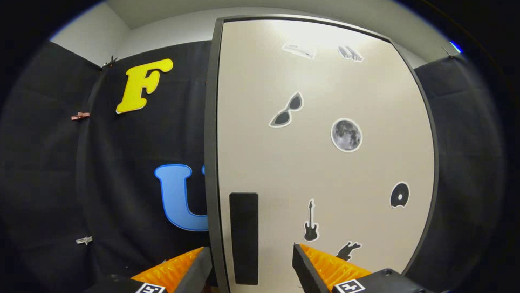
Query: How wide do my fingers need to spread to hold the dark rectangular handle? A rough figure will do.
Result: 33 mm
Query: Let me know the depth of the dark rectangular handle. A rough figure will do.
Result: 207 mm
